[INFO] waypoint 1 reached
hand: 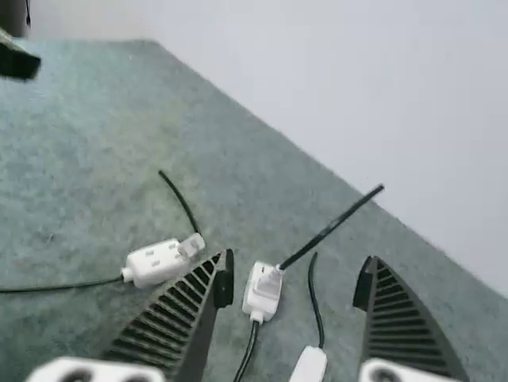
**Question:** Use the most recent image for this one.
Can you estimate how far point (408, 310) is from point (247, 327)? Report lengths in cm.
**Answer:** 25.3cm

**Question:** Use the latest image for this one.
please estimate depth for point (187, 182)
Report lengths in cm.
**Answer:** 46.7cm

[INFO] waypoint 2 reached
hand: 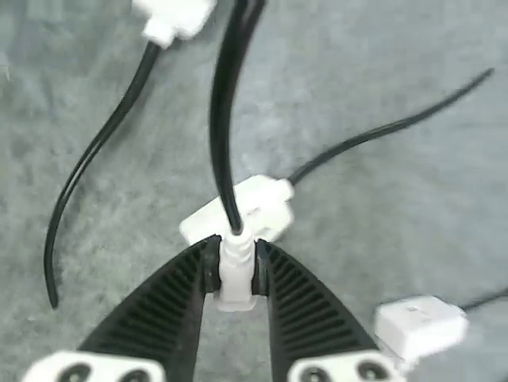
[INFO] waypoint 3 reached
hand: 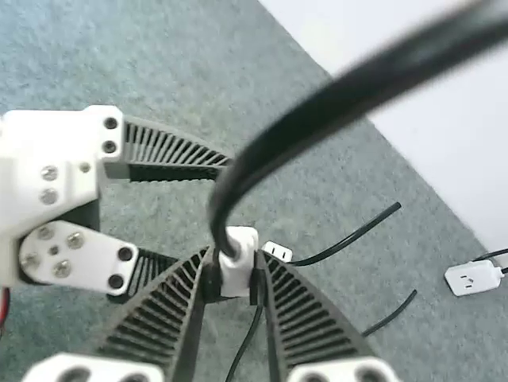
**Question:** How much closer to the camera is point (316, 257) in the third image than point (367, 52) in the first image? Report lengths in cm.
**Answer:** 22.8cm

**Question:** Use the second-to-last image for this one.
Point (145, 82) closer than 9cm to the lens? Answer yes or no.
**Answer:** no

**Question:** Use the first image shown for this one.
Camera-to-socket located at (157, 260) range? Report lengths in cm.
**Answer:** 32.7cm

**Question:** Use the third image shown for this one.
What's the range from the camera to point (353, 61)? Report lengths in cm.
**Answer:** 53.4cm

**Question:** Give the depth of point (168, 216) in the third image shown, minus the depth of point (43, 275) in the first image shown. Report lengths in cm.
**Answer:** 7.0cm

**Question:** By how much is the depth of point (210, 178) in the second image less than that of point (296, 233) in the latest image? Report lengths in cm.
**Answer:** 22.8cm

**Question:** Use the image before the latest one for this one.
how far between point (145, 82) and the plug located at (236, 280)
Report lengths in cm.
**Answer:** 9.7cm

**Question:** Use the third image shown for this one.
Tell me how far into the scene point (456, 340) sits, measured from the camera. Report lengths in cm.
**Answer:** 40.3cm

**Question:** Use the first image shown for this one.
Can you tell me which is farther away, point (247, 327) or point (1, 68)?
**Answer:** point (247, 327)

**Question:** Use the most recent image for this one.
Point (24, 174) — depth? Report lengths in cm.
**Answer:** 12.2cm

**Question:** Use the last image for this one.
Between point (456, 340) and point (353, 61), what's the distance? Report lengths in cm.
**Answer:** 39.1cm

